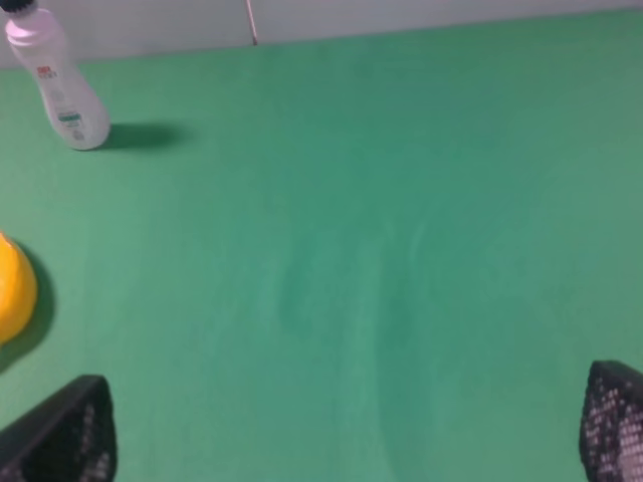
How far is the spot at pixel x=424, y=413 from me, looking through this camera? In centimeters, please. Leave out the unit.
37.6
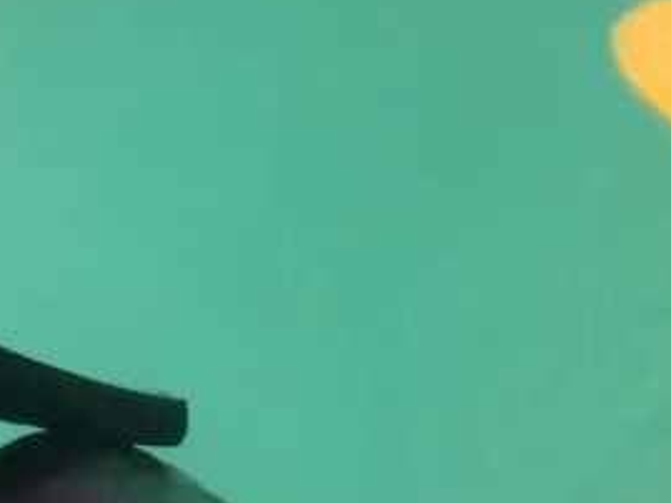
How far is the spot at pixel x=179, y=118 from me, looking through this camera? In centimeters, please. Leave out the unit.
59.6
